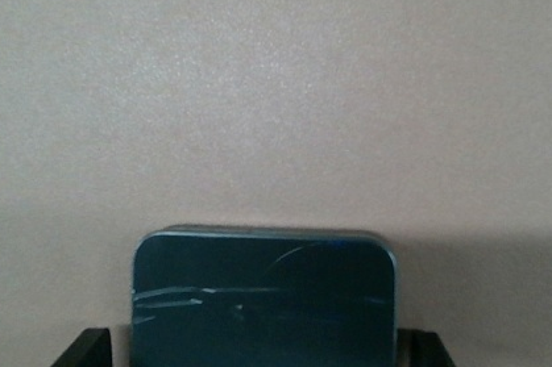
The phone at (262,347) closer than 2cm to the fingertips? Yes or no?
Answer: No.
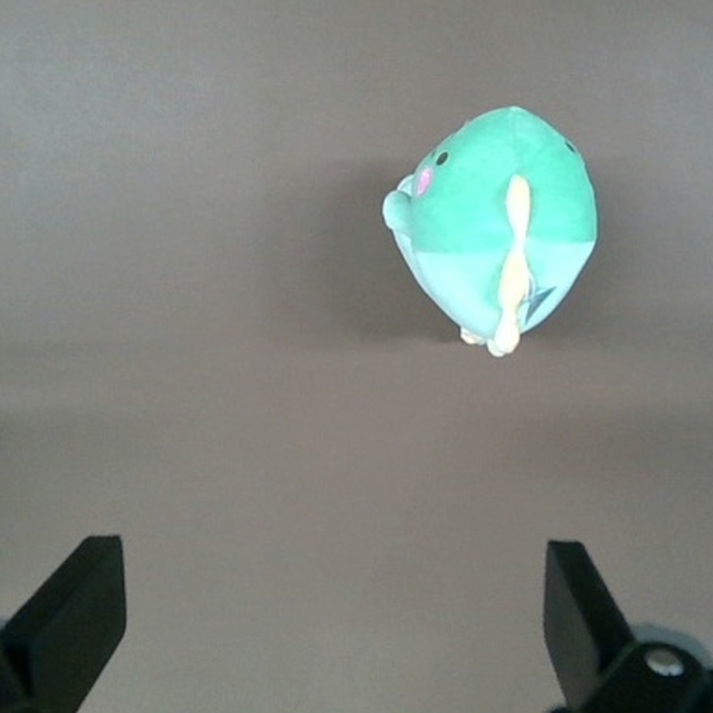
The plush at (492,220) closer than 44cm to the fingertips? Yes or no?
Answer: Yes.
